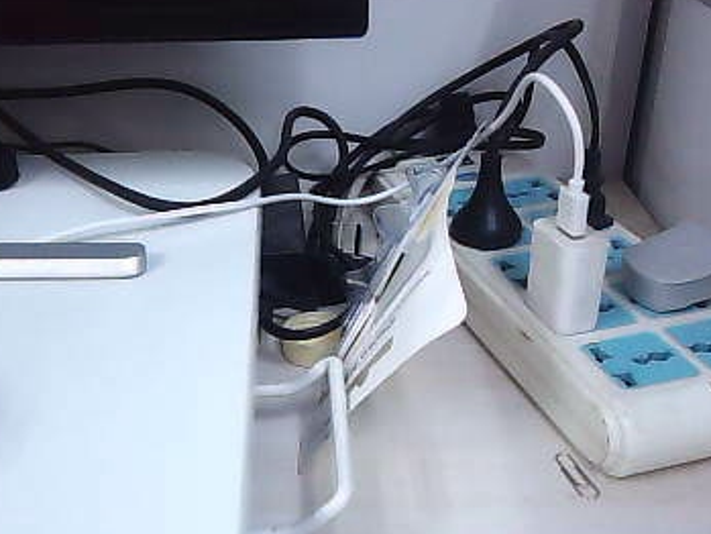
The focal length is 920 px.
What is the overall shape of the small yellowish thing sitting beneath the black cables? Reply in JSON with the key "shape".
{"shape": "round"}
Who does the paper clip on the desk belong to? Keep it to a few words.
Can't tell from the photo.
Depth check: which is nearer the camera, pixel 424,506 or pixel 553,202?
Pixel 424,506
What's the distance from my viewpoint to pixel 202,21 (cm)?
40.0 cm
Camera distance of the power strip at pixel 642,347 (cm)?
38.7 cm
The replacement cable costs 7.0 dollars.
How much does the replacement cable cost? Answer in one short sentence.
The replacement cable costs 7.0 dollars.
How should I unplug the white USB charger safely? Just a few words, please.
Grip its body, not the cable.
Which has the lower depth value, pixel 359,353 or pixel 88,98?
Pixel 359,353
